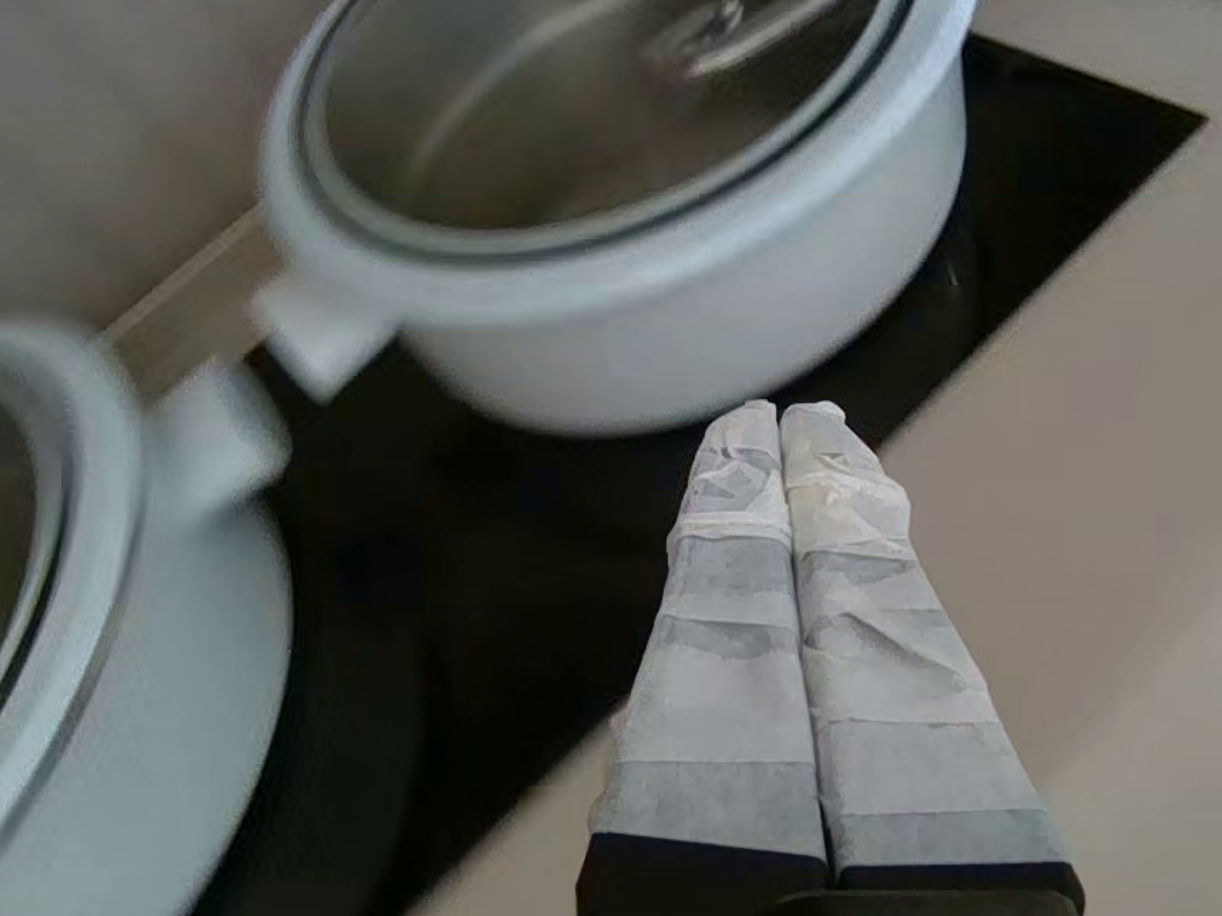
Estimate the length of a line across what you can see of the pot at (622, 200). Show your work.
Actual size ≈ 30.7 cm
Endpoints: (264, 200), (950, 200)
Size in pixels = 950 - 264 = 686 px
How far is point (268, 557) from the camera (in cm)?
43.2
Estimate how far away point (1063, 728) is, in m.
0.334
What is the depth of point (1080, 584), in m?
0.359
